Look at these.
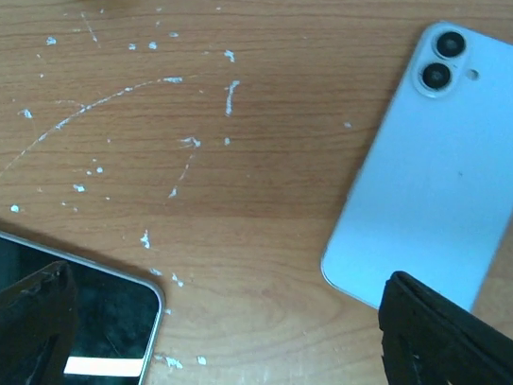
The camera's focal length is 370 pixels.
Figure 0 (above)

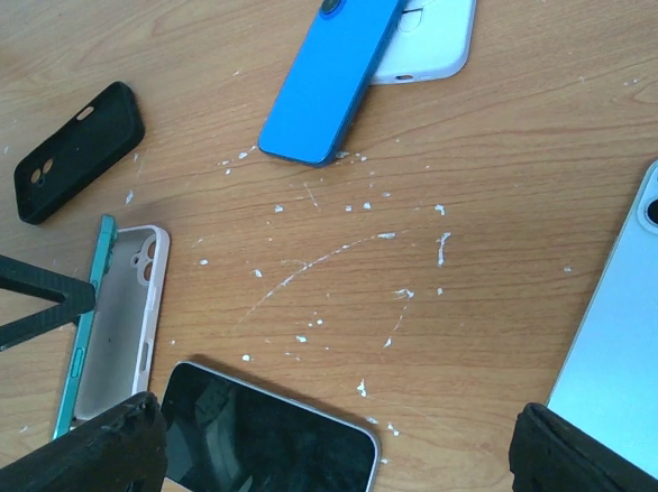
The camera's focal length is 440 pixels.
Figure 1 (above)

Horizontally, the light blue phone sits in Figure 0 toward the right.
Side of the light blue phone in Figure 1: left.
